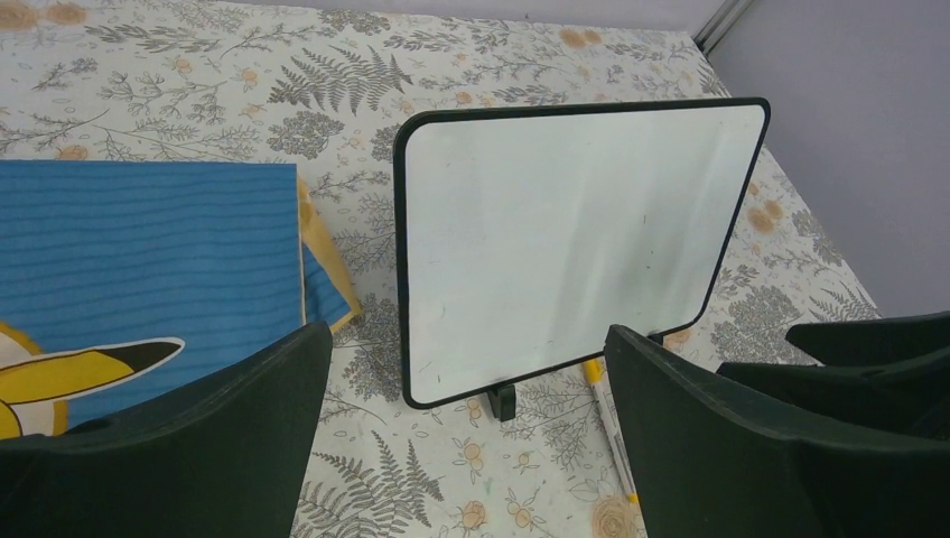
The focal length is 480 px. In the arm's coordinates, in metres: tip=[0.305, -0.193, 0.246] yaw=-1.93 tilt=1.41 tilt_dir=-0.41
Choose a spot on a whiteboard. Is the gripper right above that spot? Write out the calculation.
Whiteboard: at (568, 206)
Going straight down, the gripper lands at: (372, 460)
Error right in the image ≈ 0.094 m
Error up in the image ≈ 0.141 m
Image right, in the arm's axes = (cos(yaw), sin(yaw)) = (cos(-1.93), sin(-1.93)) = (-0.352, -0.936)
Image up, in the arm's axes = (-sin(yaw), cos(yaw)) = (0.936, -0.352)
Move = error right × image right + error up × image up = 0.094 × (-0.352, -0.936) + 0.141 × (0.936, -0.352) = (0.099, -0.138) m
Target = tip + move = (0.305, -0.193) + (0.099, -0.138) = (0.404, -0.331) m
Distance to move = √(0.099² + (-0.138)²) = 0.170 m
Lined up (within 0.02 m)? 0.170 ≥ 0.02, so no
